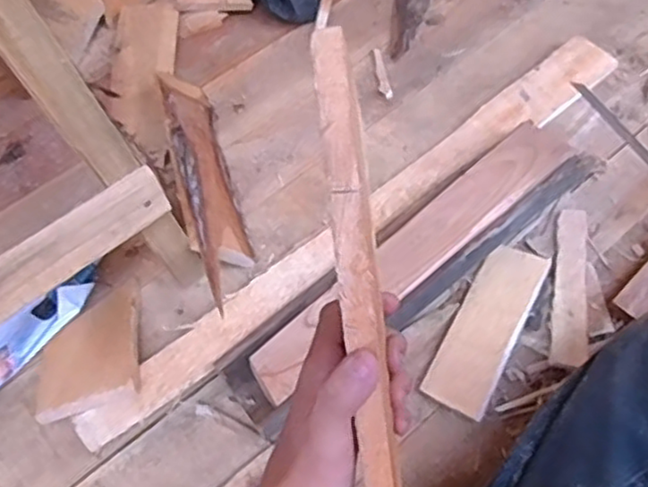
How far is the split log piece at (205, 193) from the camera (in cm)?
71.8
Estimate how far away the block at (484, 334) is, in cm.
67.1
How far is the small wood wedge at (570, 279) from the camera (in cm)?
68.6
